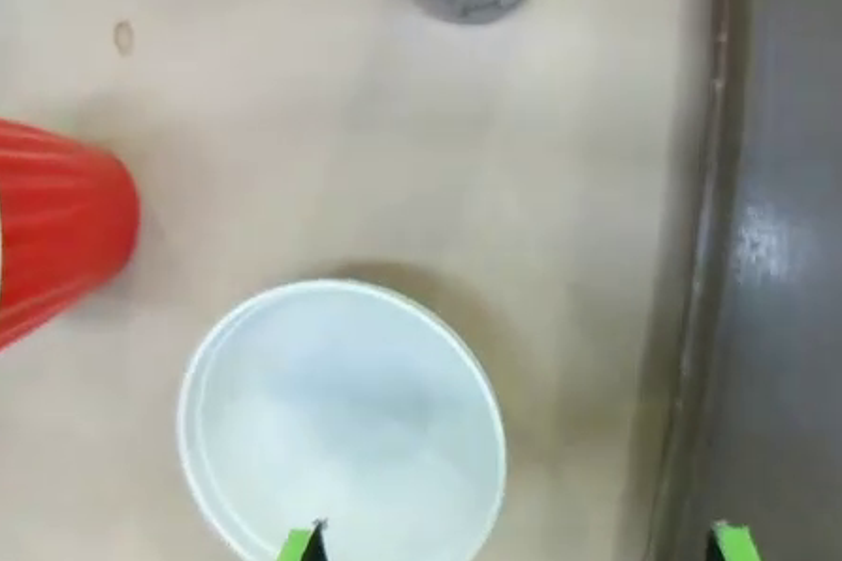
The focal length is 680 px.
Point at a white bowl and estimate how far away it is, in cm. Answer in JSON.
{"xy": [343, 437], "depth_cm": 26.4}
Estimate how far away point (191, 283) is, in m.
0.254
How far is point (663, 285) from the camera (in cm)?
24.3
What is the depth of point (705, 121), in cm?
22.8
